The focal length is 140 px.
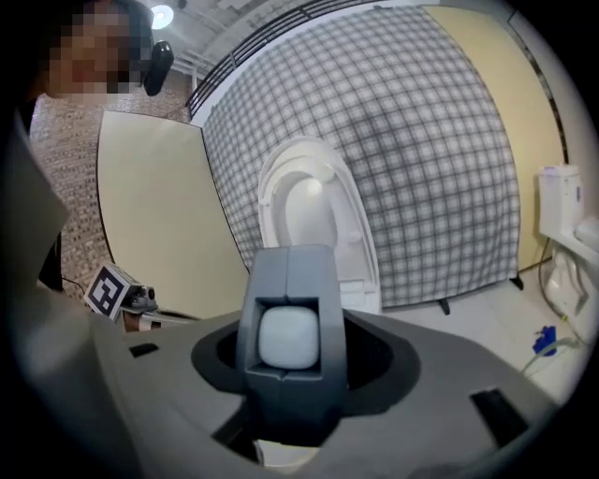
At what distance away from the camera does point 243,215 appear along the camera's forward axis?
101.1cm

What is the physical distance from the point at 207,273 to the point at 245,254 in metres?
0.362

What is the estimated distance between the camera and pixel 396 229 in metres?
0.572

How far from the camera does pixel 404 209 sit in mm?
530

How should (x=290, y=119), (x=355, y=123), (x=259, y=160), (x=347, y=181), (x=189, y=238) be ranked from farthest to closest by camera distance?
(x=189, y=238)
(x=259, y=160)
(x=290, y=119)
(x=355, y=123)
(x=347, y=181)

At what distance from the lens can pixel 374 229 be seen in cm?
61.5

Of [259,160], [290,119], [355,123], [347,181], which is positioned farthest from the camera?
[259,160]

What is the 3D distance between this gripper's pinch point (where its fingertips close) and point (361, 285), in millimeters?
359

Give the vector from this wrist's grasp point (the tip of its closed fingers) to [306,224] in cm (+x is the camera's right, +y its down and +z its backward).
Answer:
(2.7, -10.2, -40.2)

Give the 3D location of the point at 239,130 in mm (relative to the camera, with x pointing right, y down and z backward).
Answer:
(-413, -722, -762)

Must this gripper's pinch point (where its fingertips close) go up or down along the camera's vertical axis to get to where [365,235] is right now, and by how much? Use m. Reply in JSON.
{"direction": "up", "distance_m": 0.062}

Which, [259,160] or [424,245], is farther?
[259,160]

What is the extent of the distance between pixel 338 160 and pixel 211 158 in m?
1.170

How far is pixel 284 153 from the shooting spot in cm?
47.3

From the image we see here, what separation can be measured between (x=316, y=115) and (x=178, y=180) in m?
1.022

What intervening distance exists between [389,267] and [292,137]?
817 millimetres

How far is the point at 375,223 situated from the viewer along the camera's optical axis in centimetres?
60.3

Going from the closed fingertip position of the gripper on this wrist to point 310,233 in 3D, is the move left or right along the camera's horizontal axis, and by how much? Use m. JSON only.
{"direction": "right", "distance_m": 0.040}

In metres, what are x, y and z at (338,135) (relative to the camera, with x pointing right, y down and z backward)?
(0.166, -0.461, -0.535)

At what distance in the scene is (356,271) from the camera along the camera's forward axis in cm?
41.1

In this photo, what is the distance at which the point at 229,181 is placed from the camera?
969 mm

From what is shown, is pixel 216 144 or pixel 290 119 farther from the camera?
pixel 216 144

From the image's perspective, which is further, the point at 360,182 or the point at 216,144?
the point at 216,144

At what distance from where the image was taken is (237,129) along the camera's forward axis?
767 millimetres

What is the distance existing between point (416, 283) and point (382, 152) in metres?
0.660

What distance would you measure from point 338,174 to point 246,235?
907mm

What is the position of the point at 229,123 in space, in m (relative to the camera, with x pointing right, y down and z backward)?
(-0.510, -0.828, -0.778)
